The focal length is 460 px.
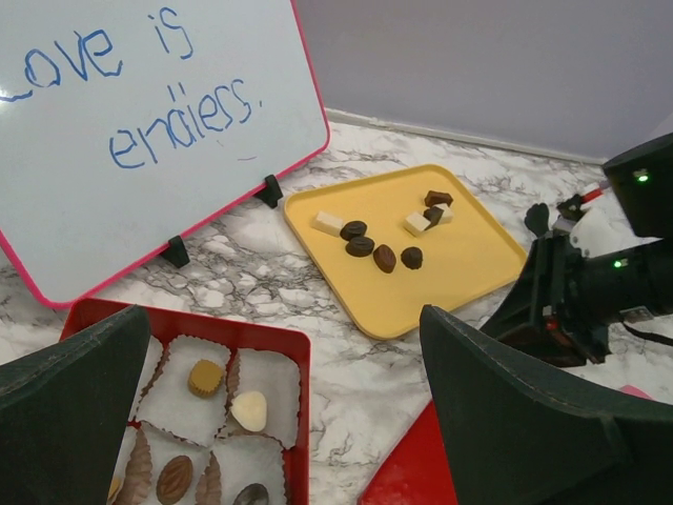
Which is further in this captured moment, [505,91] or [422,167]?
[505,91]

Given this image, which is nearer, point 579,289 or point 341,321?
point 579,289

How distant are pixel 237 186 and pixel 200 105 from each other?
9.5 centimetres

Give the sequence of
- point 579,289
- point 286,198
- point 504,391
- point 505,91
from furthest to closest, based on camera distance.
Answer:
point 505,91
point 286,198
point 579,289
point 504,391

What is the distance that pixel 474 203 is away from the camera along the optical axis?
698 mm

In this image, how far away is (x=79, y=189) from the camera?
0.381 metres

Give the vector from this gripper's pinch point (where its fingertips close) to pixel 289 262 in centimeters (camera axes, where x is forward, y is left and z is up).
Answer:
(37.5, 3.7, 0.9)

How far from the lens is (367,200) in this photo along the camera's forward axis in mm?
632

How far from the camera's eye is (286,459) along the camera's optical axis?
37.9 centimetres

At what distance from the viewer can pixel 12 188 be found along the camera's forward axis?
34.2cm

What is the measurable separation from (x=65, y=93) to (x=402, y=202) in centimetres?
43.2

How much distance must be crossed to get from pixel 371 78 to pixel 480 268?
344 millimetres

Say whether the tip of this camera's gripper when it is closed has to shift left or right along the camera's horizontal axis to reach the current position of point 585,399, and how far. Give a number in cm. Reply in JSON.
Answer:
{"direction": "right", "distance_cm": 5.8}

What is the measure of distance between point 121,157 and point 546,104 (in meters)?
0.729

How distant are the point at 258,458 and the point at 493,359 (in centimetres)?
32.3

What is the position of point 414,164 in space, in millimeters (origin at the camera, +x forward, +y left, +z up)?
(729, -122, 138)

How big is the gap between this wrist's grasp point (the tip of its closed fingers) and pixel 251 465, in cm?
27.3

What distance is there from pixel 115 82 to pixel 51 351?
37.6 cm

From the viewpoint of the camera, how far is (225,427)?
0.372 m

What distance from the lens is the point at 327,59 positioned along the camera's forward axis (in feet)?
2.257

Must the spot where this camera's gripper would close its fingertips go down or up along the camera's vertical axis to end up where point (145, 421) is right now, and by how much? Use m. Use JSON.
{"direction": "down", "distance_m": 0.115}

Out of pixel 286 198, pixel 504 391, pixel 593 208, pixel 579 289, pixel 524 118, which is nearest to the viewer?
pixel 504 391

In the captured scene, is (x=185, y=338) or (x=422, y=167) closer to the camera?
(x=185, y=338)

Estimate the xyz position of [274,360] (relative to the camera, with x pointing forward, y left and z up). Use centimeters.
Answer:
(42.4, 5.8, -10.1)

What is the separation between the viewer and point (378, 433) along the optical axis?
16.91 inches

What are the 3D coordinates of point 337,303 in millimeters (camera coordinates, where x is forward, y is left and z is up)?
(509, 0, -57)

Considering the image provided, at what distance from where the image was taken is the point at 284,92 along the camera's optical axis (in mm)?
561
